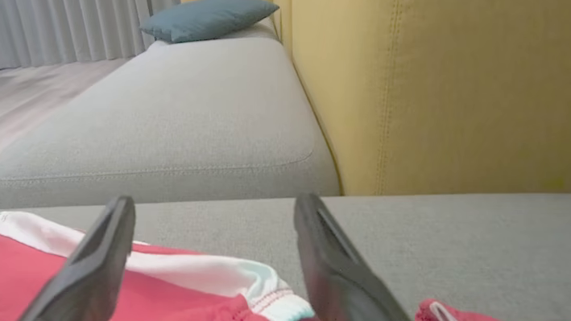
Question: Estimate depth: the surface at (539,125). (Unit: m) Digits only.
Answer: 0.461

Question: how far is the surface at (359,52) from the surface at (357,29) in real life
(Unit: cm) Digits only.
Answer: 2.9

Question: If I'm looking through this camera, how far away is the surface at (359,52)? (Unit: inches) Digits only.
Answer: 19.2

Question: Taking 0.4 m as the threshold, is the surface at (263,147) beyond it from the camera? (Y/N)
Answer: Y

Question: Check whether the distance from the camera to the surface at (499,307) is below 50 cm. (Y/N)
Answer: Y

